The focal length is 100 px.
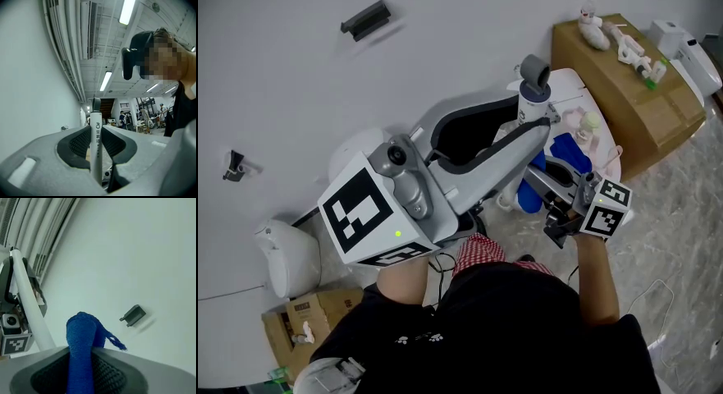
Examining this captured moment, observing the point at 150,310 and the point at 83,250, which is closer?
the point at 150,310

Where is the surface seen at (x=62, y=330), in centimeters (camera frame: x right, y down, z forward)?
(-53.5, 53.8, 148.5)

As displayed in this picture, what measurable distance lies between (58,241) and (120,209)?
98.6 cm

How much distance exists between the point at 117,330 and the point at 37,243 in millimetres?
1547

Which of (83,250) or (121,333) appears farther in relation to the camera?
(83,250)

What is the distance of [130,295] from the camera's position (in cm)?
87.7

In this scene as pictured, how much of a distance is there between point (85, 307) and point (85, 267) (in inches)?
18.42

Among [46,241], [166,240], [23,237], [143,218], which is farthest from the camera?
[46,241]

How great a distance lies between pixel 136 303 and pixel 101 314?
36.8 cm

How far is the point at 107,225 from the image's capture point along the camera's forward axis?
0.98 metres

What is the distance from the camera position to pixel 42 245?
1.40m

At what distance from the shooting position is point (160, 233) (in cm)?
70.5

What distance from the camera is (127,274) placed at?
892 mm

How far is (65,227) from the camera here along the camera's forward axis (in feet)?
4.65

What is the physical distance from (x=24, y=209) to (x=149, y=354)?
2146 millimetres

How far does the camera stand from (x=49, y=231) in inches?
51.63

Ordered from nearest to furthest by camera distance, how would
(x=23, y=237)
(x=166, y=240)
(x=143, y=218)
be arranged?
(x=166, y=240) < (x=143, y=218) < (x=23, y=237)

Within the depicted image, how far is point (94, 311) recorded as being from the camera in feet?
3.64

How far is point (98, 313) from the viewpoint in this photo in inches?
42.45

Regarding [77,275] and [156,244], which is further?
[77,275]

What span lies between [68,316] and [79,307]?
26.2 cm

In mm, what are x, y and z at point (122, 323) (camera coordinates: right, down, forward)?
(223, 249, 921)

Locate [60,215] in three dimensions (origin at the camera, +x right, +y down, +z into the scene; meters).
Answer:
(-0.517, -1.207, 1.242)
